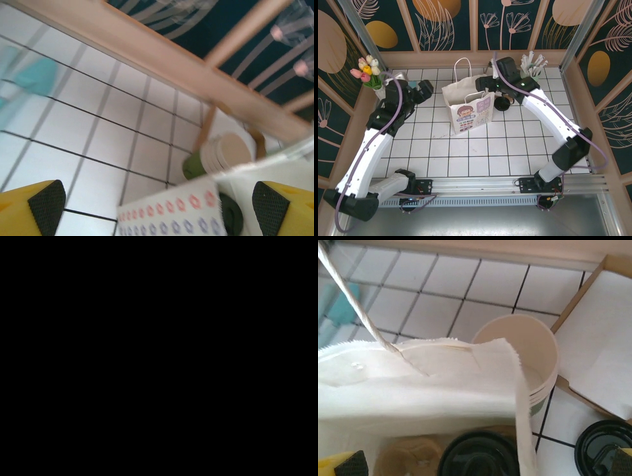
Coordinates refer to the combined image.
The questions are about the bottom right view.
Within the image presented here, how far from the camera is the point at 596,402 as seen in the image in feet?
1.07

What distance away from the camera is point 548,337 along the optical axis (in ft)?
0.81

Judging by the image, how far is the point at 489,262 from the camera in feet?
1.68

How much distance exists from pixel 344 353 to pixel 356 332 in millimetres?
399

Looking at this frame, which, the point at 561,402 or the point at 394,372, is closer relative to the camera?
the point at 394,372

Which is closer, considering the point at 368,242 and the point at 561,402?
the point at 561,402

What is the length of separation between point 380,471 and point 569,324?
0.33 metres

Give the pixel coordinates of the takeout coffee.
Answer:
(612, 454)

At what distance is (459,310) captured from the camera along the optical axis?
0.48 metres

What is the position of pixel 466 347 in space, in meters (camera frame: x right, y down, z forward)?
(-0.004, -0.005, 0.138)

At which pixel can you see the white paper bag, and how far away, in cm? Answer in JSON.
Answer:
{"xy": [425, 394], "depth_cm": 20.7}

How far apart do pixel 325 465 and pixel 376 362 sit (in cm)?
9.4

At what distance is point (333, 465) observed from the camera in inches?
3.04

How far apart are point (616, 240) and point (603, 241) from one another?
1.9 centimetres

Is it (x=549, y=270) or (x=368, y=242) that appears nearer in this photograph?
(x=549, y=270)

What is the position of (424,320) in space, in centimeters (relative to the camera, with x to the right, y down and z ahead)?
(-9.6, -7.2, 49.0)

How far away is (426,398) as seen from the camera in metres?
0.21

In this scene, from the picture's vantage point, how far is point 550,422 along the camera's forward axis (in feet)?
1.17

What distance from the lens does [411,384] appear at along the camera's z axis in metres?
0.19
